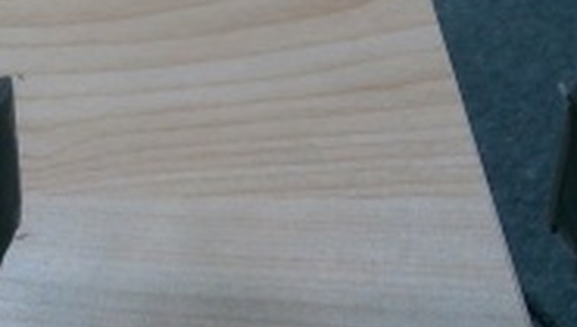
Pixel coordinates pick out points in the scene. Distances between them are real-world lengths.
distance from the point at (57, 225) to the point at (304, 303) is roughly 2.1 in
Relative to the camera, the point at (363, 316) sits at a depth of 5.3 in.
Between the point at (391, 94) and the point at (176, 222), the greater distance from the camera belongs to the point at (391, 94).
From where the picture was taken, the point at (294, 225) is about 5.8 in away.
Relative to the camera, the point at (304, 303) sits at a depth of 5.4 in.
